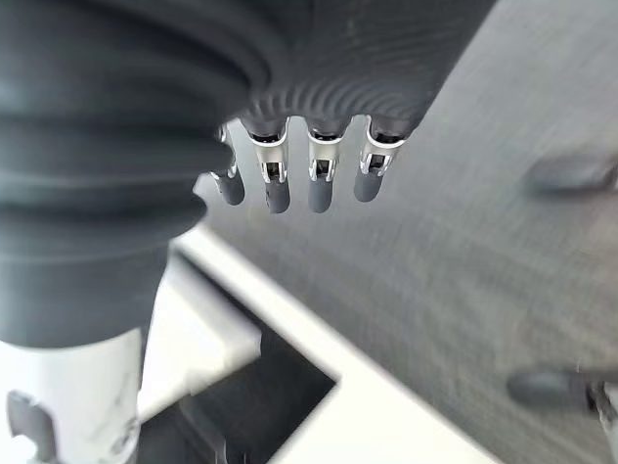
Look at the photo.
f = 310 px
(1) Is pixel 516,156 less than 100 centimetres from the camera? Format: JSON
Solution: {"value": true}
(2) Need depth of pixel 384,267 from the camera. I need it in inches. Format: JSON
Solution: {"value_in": 25.4}
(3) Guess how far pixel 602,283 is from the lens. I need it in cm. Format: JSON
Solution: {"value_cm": 48.5}
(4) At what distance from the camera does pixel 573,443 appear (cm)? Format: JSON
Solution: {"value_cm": 50.5}
